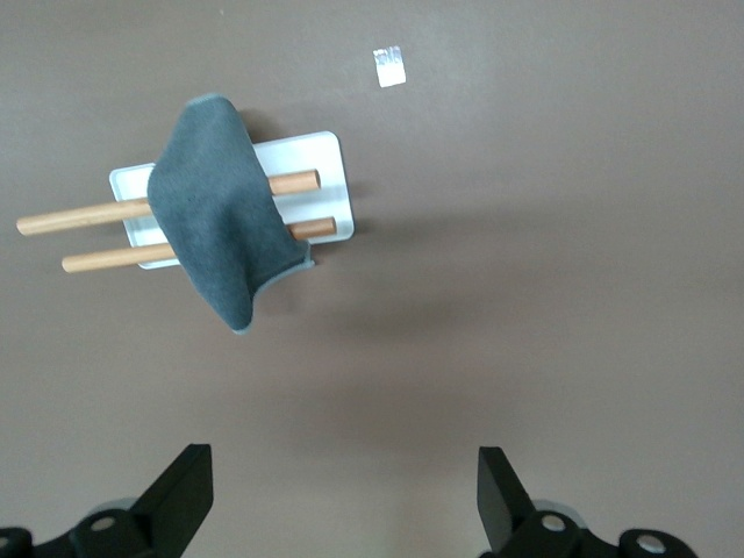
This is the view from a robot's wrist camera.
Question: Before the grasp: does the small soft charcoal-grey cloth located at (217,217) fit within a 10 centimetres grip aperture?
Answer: Yes

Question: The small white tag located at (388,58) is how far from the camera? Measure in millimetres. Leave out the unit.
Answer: 413

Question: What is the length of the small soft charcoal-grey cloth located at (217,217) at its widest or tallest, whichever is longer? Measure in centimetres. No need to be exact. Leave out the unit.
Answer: 15

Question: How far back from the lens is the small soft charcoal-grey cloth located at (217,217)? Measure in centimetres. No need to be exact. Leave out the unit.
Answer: 32

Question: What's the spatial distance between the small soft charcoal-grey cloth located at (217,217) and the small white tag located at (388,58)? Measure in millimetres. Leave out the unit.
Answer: 223

